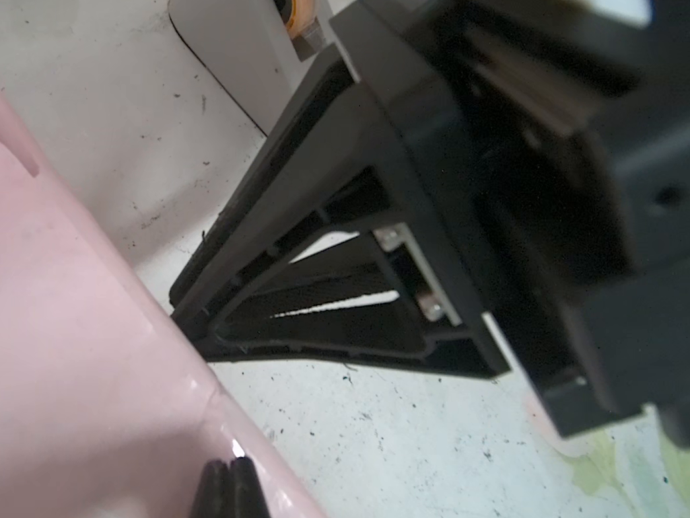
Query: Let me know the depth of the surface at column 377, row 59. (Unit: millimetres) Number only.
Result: 86
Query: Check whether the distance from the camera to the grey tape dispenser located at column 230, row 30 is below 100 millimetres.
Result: No
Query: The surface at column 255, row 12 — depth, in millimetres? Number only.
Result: 195
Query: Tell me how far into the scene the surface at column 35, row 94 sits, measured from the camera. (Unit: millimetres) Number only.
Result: 171
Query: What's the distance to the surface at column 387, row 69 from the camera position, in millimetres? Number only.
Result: 81
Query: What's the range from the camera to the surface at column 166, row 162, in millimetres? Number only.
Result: 196
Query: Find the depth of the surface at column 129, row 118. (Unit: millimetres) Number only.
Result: 192
